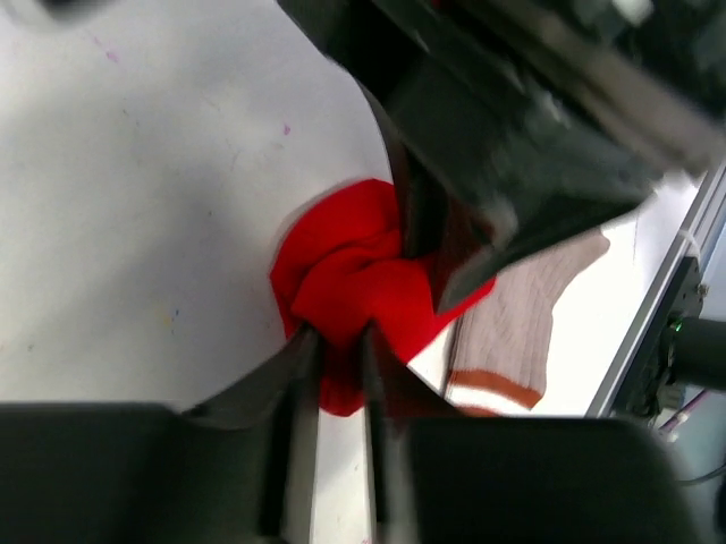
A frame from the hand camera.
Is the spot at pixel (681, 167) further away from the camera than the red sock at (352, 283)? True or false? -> False
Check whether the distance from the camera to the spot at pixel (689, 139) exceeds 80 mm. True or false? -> False
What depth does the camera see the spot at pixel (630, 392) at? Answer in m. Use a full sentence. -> From the viewpoint of this photo, the spot at pixel (630, 392) is 0.356 m away.
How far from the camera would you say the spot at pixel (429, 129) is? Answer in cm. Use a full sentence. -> From the lens, the spot at pixel (429, 129) is about 6.3 cm away.
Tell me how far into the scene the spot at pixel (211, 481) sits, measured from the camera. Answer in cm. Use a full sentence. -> Seen from the camera, the spot at pixel (211, 481) lies at a depth of 4.6 cm.
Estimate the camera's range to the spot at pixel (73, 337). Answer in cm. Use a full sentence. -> The spot at pixel (73, 337) has a depth from the camera of 11.8 cm.
